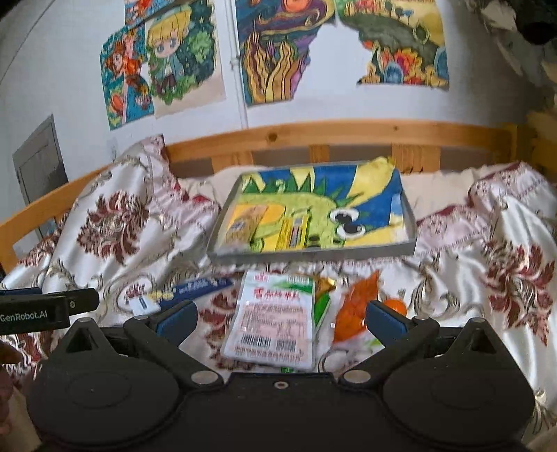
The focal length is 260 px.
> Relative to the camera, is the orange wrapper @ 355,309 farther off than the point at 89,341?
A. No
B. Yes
B
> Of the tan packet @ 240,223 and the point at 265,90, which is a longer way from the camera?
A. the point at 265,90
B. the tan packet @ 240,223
A
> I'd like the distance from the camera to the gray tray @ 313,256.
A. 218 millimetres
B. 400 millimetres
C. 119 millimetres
B
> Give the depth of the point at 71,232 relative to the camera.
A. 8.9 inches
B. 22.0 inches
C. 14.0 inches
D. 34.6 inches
C
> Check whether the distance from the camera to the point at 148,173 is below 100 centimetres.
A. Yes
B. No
A
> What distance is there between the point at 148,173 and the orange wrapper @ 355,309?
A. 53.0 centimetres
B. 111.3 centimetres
A
